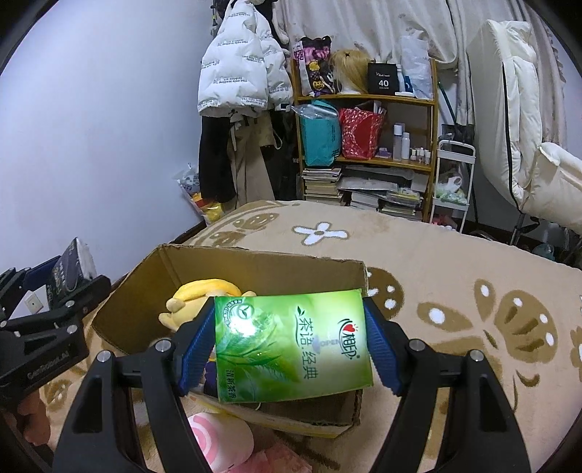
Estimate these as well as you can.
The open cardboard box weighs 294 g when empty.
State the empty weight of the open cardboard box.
294 g
Compute the depth of the point at (170, 275) in camera coordinates. Tell me briefly.
That's 10.7 in.
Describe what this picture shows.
A black gripper holds a green packet in front of an open cardboard box on a patterned bed, with a cluttered shelf and hanging jackets behind.
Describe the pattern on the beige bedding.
brown paw-like patches and flowers
So how far away from us is the point at (444, 276) in this picture? Tell me briefly.
The point at (444, 276) sits about 12.2 in away.
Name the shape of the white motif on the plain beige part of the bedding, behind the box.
a flower
